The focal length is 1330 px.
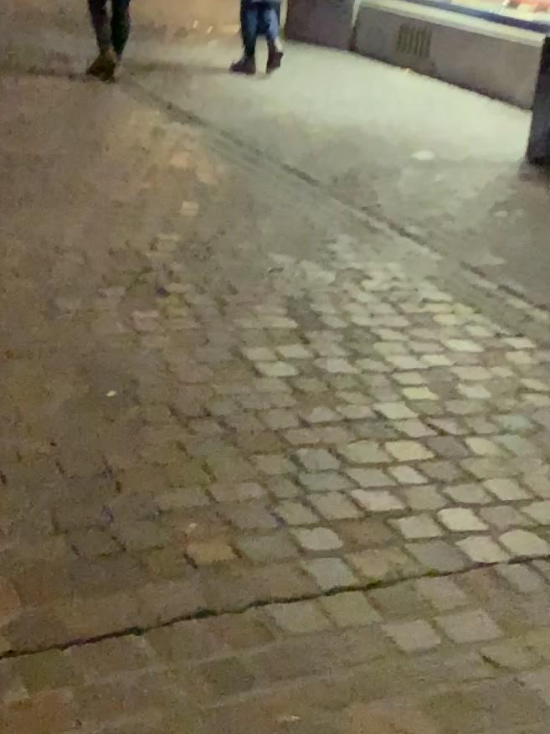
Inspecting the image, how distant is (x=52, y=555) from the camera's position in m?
2.49

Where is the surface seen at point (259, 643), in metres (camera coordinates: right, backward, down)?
(-0.03, -2.29, 0.47)

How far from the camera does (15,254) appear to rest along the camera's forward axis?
415 centimetres

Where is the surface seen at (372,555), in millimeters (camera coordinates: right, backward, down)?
(190, -2616, 366)

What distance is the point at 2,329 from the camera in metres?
3.55

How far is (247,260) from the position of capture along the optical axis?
4393mm

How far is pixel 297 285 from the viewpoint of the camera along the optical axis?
4.21m

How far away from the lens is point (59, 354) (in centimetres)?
341

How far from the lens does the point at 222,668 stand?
2.22 m

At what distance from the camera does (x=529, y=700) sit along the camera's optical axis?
7.28 feet

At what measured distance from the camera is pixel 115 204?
15.8 feet
